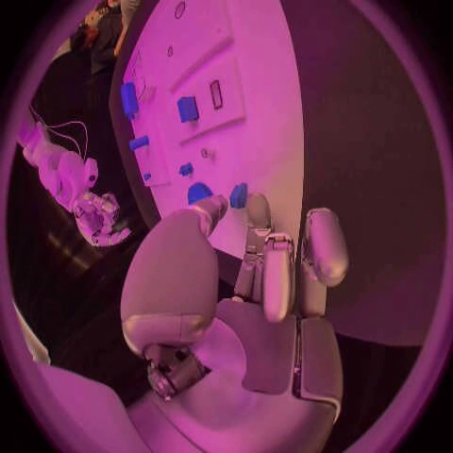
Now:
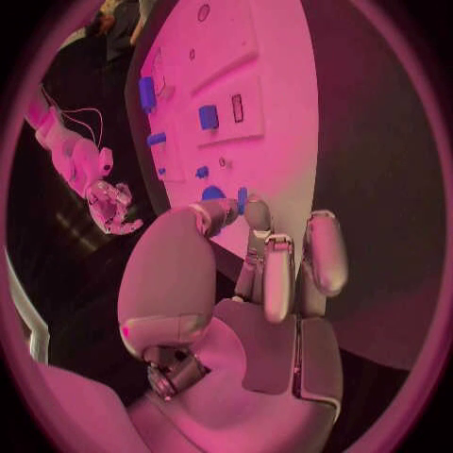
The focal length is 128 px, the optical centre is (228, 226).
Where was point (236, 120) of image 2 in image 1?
[216, 106]
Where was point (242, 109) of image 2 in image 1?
[221, 95]
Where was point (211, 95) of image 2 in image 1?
[190, 87]
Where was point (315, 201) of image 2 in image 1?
[306, 180]
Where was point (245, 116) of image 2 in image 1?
[225, 101]
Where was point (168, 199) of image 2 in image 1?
[155, 205]
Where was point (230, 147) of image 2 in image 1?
[212, 137]
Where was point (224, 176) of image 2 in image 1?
[208, 170]
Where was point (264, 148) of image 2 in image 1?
[247, 131]
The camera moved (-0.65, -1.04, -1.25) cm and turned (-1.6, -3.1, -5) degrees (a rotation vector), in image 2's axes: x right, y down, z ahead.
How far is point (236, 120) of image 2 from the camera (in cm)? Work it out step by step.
Match in image 1: (216, 106)
Lens distortion: too large to triangulate
Depth by eye ≈ 12.0 cm
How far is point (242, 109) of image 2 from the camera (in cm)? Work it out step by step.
Match in image 1: (221, 95)
Lens distortion: too large to triangulate
Depth by eye ≈ 11.1 cm
